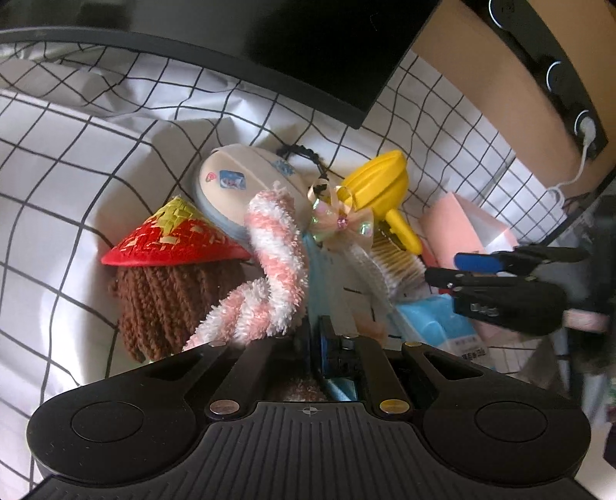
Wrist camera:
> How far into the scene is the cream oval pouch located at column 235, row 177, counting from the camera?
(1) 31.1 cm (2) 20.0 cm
2
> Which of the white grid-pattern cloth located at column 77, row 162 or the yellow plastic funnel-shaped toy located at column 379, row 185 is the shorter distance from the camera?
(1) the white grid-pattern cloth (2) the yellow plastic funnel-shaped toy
1
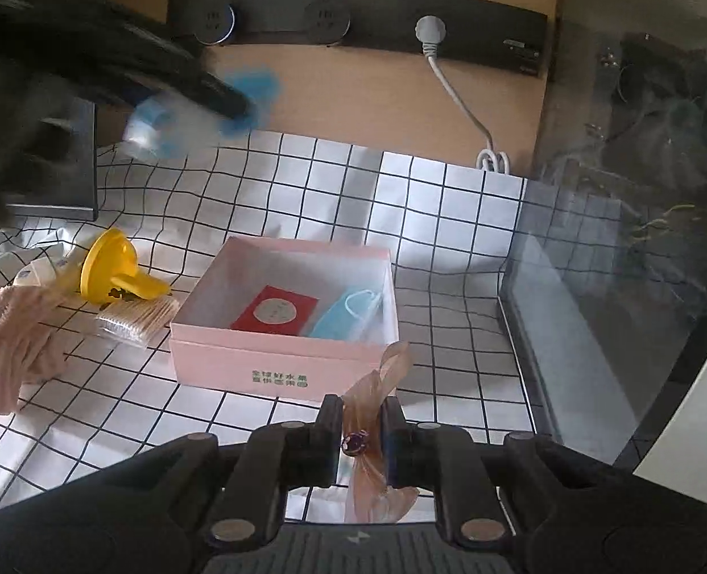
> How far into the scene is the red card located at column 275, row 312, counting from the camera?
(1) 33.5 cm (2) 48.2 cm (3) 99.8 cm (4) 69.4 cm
2
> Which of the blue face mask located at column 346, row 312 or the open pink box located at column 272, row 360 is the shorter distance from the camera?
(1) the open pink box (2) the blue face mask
1
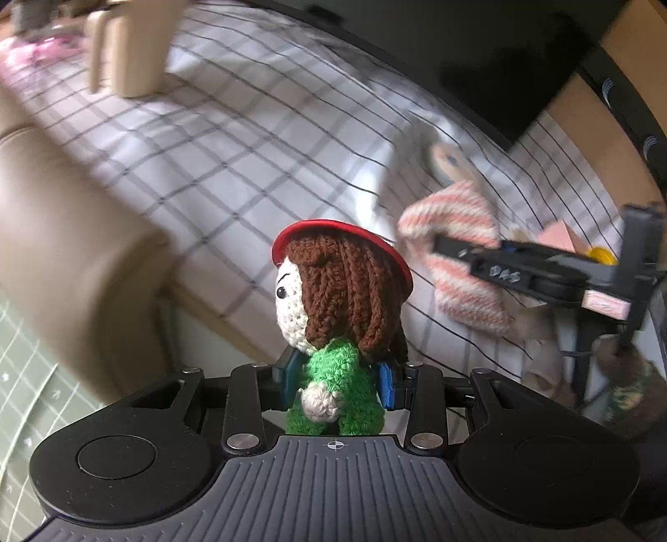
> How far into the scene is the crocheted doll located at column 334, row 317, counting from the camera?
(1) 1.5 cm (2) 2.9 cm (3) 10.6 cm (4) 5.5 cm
3
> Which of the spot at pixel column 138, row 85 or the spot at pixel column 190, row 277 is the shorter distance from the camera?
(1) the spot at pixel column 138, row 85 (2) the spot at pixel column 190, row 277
2
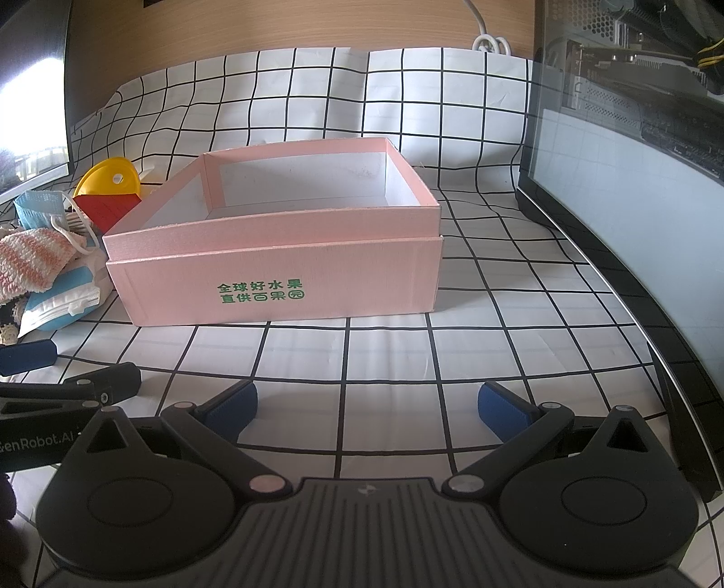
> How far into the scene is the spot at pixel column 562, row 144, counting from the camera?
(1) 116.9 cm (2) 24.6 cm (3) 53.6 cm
2
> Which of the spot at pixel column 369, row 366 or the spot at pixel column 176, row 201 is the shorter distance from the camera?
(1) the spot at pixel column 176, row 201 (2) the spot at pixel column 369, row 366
2
